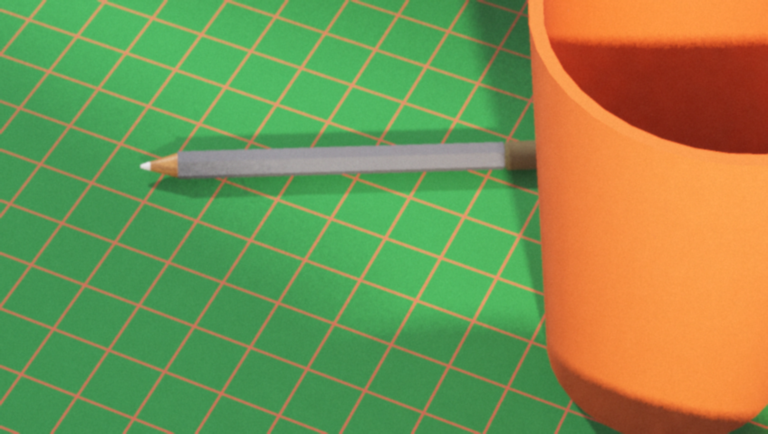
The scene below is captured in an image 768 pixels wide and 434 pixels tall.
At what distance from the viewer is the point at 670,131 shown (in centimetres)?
50.5

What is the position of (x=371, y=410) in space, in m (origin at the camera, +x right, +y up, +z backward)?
(-0.003, -0.046, -0.504)

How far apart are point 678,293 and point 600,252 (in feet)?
0.061

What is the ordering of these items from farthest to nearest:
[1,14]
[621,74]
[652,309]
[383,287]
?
1. [1,14]
2. [383,287]
3. [621,74]
4. [652,309]

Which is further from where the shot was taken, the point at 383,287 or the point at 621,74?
the point at 383,287

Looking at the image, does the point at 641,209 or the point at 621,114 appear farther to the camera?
the point at 621,114

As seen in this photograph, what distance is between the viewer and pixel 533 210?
54.7 cm

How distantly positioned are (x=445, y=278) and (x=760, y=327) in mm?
97

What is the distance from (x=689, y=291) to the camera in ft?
1.462

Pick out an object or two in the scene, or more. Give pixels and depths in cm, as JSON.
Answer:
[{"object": "pencil", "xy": [348, 160], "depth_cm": 54.9}]

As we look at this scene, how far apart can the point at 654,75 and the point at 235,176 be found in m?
0.120

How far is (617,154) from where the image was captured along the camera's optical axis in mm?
419

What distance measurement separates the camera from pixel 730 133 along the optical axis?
502 millimetres

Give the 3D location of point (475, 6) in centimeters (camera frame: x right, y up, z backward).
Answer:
(2.6, 6.0, -59.7)

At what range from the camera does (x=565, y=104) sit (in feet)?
1.388

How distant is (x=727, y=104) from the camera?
497 millimetres

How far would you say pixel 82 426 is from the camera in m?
0.499
